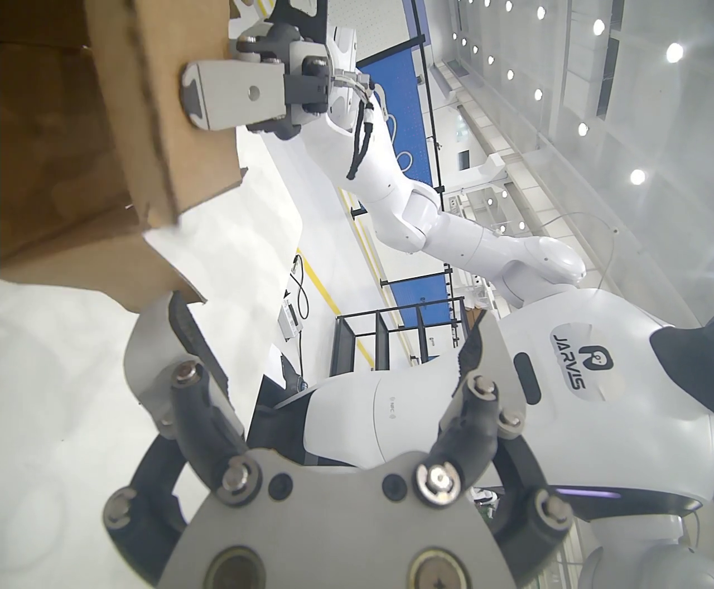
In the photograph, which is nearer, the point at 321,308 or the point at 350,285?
the point at 321,308

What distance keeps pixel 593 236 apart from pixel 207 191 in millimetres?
5391

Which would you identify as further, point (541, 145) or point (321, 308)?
point (541, 145)

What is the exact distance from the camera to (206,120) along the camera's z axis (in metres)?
0.087

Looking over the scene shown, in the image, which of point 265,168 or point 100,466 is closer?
point 100,466

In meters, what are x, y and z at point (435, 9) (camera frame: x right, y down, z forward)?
(1.858, -5.678, 4.797)

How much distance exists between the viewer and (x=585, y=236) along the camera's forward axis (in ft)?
12.890

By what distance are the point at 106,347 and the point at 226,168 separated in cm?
23.9

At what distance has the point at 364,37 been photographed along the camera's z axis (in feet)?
7.136

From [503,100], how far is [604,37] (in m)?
2.401

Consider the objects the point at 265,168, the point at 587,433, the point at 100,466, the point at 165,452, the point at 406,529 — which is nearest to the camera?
the point at 406,529

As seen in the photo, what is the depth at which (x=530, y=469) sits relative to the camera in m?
0.070

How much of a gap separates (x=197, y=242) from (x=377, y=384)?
40.4 cm

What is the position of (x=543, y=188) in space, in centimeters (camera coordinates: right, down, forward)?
(347.9, -191.2, 443.0)

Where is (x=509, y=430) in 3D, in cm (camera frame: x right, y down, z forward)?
(4.8, 3.7, 7.4)

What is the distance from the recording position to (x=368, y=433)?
1.586 ft

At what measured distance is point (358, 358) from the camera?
2.788 m

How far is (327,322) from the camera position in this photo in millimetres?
2271

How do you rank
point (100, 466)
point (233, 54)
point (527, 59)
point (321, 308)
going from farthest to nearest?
point (527, 59) > point (321, 308) > point (100, 466) > point (233, 54)

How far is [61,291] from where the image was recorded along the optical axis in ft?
0.698

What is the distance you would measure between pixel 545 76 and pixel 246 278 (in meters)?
5.750

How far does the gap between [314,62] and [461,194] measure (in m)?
6.049

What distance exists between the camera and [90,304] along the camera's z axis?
23.4 cm
